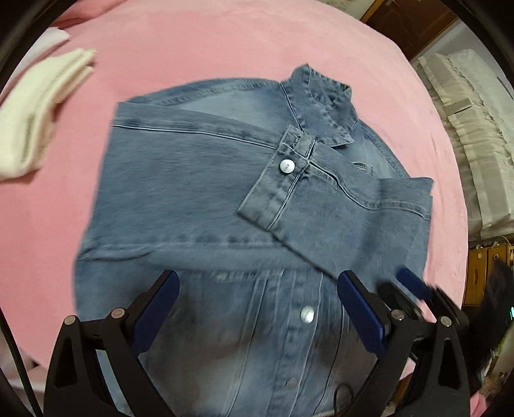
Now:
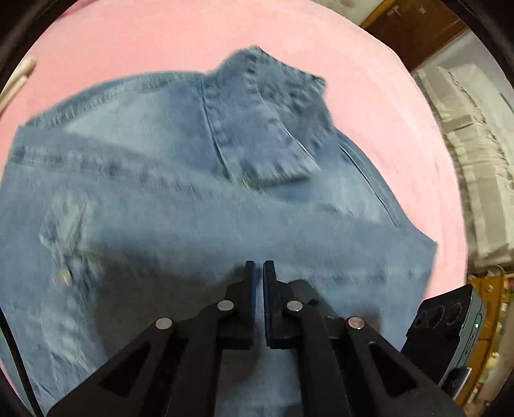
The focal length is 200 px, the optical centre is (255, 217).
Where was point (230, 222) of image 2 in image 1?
[326, 165]
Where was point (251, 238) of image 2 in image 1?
[334, 171]
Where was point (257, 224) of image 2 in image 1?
[335, 166]
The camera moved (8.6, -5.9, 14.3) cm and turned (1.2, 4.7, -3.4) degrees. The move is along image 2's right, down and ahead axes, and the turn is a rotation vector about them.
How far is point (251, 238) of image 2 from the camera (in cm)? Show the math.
Same point in image 1: (334, 171)
Lens distortion: too large to triangulate
Depth by eye: about 10.1 cm
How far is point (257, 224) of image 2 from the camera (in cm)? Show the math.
Same point in image 1: (335, 166)
Lens distortion: too large to triangulate
Depth by eye: about 10.3 cm
